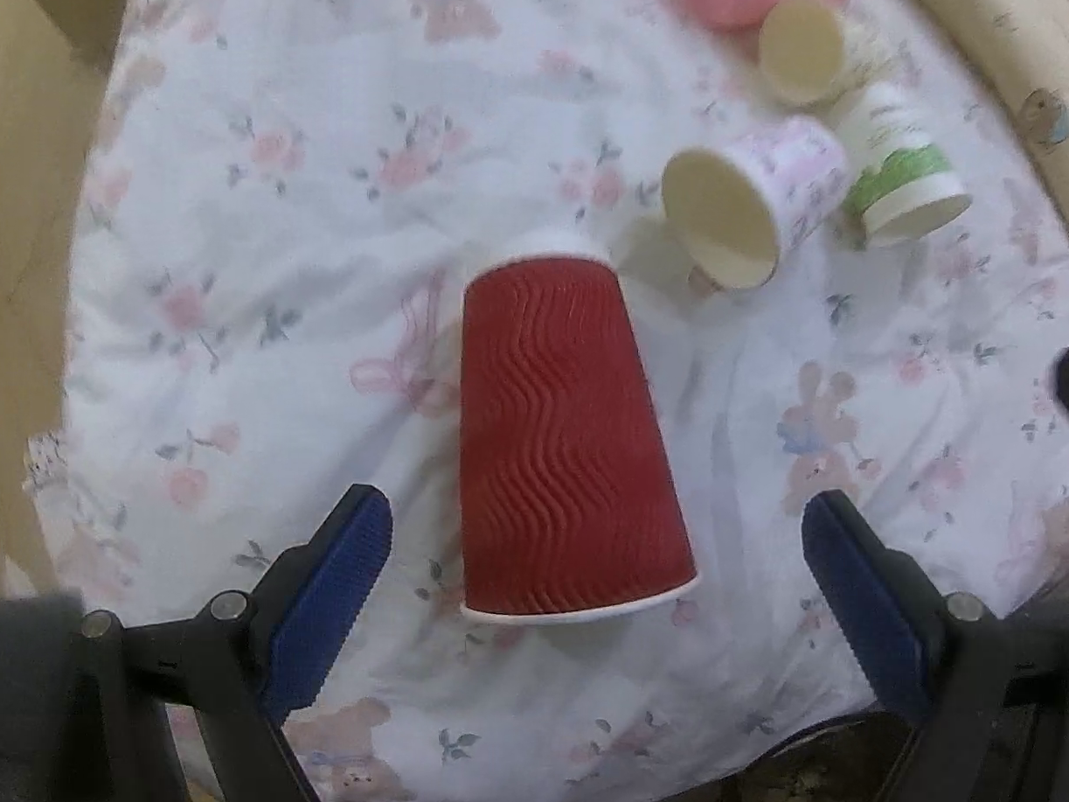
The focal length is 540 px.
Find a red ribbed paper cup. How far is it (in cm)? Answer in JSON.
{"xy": [566, 441], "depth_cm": 16.2}
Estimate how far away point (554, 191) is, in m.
0.244
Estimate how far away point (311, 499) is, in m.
0.190
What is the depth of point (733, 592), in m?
0.223
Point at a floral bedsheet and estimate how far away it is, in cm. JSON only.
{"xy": [287, 205], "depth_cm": 21.3}
